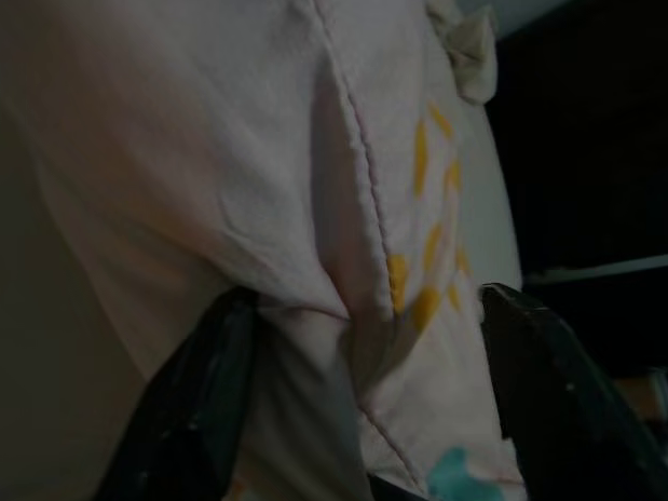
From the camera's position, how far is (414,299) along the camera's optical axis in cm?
10.7

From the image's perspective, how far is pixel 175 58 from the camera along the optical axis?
7.3cm

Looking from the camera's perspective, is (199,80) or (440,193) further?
(440,193)

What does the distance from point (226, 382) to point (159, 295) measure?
0.04 m

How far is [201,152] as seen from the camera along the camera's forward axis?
79 mm

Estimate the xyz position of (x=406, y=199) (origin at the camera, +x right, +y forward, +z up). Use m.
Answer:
(0.016, 0.100, 0.012)

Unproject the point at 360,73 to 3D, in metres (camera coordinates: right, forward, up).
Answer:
(0.006, 0.089, 0.036)

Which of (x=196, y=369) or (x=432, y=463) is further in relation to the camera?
(x=432, y=463)

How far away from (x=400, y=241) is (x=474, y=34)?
2.770 ft

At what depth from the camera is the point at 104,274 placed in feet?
0.39

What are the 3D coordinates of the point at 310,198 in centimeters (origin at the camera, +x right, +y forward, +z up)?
(-0.5, 9.3, 1.1)

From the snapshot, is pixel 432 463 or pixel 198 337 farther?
pixel 432 463

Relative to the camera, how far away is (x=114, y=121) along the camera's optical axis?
7.7 centimetres

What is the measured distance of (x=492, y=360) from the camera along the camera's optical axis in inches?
3.98

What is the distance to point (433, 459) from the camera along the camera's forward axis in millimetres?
128

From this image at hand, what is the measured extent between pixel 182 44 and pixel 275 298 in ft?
0.16

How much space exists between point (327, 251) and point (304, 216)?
1.1 centimetres

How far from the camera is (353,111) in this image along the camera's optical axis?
88mm

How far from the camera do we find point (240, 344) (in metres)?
0.09

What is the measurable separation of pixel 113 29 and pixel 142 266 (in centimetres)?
5.3
